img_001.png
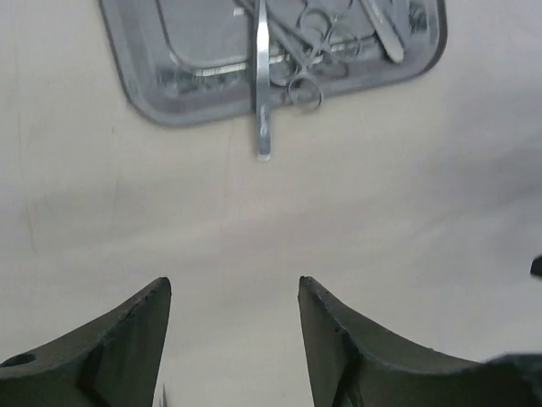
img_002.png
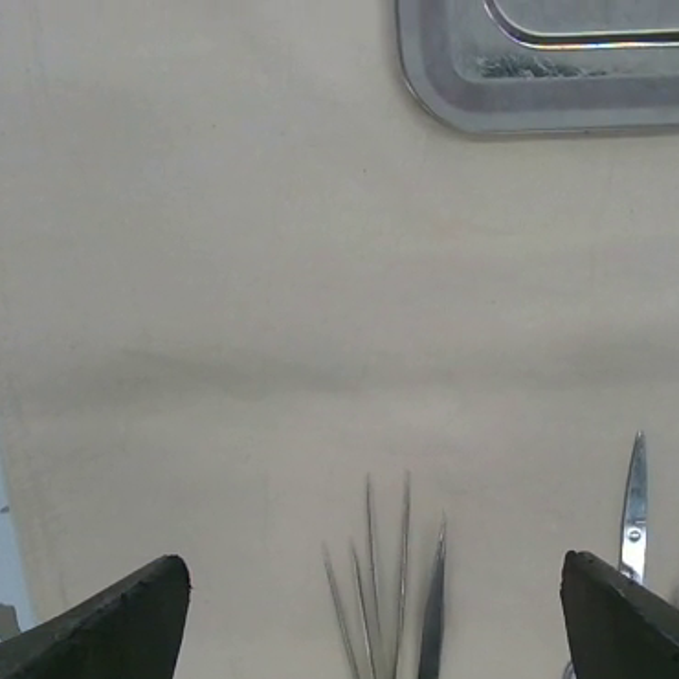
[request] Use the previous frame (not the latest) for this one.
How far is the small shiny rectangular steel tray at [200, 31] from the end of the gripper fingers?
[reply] The fingertips are 18.9 cm from the small shiny rectangular steel tray at [200, 31].
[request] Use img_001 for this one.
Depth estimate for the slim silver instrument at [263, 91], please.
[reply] Close to 25.8 cm.
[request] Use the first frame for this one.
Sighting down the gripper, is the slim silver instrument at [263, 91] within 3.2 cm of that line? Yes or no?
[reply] yes
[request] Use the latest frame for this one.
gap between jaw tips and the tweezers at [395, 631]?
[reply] Estimated at 19.8 cm.
